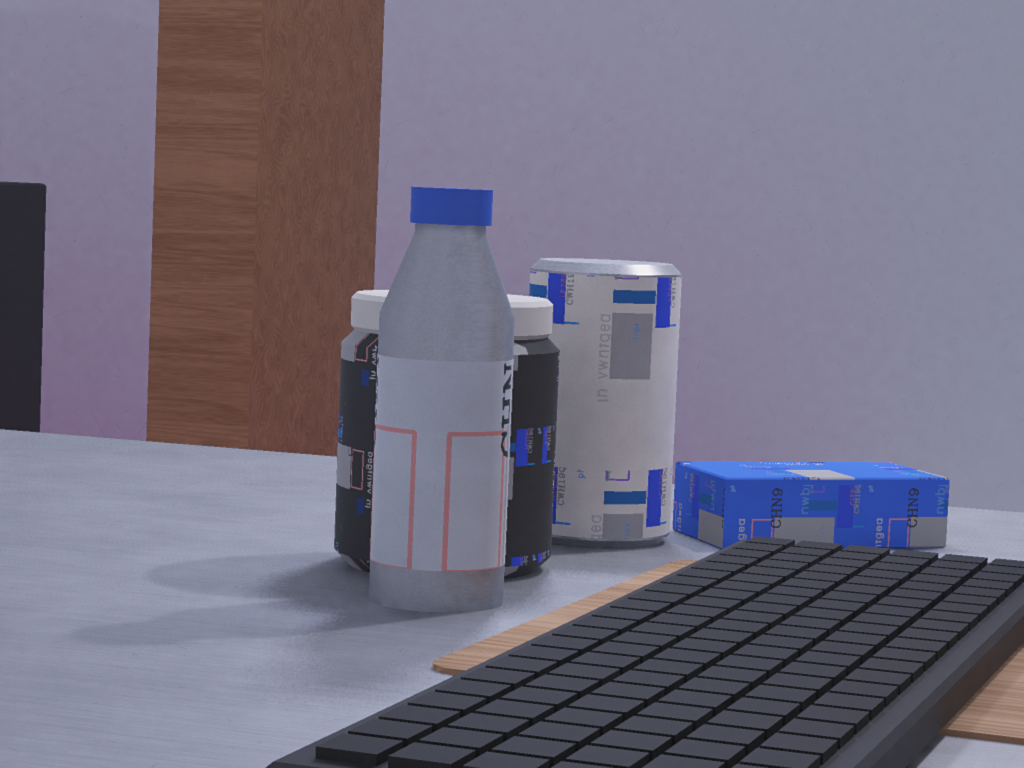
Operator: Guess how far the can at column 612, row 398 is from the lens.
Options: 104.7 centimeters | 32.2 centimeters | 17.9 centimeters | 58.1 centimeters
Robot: 104.7 centimeters
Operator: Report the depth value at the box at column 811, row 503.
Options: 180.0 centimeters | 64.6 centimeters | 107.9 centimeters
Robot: 107.9 centimeters
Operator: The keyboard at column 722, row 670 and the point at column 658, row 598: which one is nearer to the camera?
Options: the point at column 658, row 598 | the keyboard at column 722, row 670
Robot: the keyboard at column 722, row 670
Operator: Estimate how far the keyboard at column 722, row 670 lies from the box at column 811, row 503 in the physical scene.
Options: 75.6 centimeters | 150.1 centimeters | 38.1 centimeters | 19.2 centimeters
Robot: 38.1 centimeters
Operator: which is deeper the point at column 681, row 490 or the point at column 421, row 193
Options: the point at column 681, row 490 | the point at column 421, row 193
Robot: the point at column 681, row 490
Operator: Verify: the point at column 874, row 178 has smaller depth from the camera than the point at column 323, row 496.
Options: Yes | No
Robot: No
